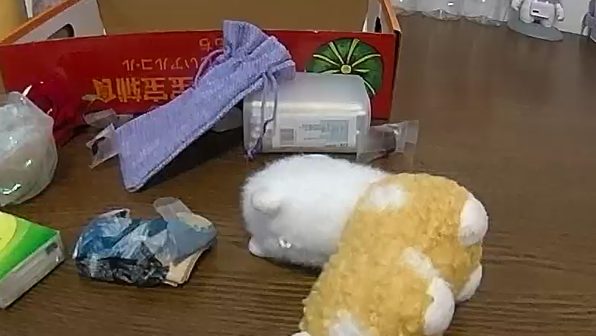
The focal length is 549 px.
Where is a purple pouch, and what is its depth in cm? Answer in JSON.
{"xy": [201, 105], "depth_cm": 34.0}
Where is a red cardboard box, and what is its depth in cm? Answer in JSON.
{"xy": [172, 65], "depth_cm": 40.3}
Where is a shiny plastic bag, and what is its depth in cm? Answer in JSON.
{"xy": [10, 153], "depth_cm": 30.5}
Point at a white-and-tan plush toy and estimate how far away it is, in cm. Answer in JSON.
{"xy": [378, 256], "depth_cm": 20.1}
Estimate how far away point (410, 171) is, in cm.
35.3
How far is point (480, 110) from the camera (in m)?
0.433
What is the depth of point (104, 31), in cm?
61.7
